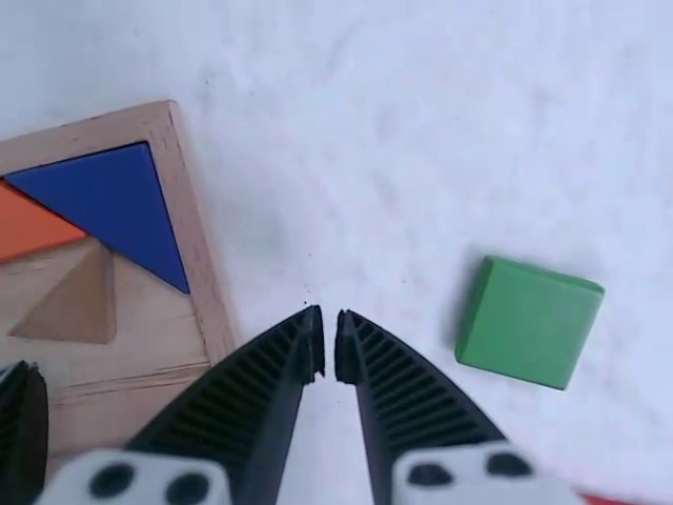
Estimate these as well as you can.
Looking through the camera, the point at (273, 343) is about 4.4 inches away.
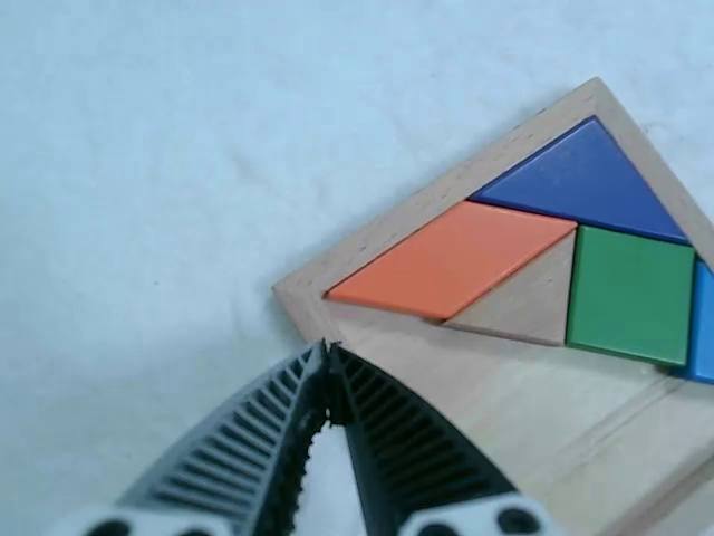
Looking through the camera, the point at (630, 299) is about 5.6 inches away.
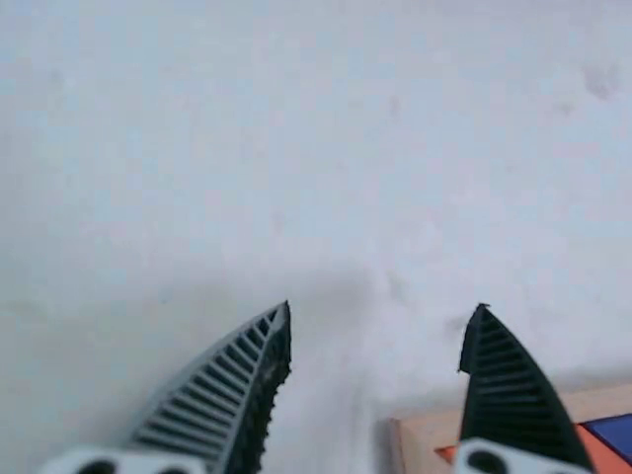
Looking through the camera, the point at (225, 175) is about 6.0 inches away.
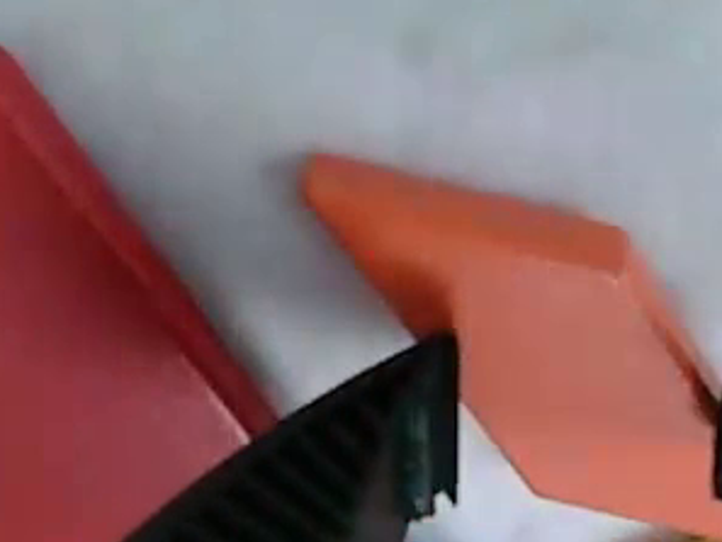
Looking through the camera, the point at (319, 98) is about 4.4 inches away.
